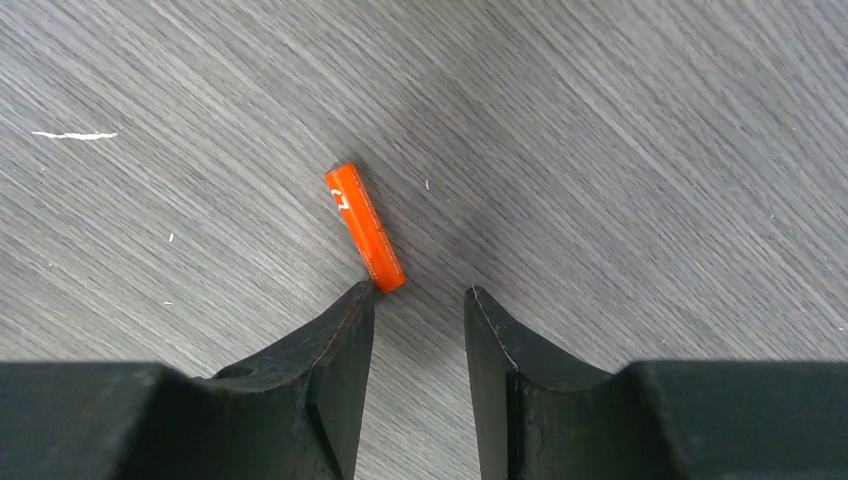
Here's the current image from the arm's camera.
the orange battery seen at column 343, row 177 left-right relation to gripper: Left.
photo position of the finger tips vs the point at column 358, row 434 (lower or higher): Higher.
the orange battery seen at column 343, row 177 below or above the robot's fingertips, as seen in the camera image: Above.
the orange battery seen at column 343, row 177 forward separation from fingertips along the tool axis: 0.7 in.
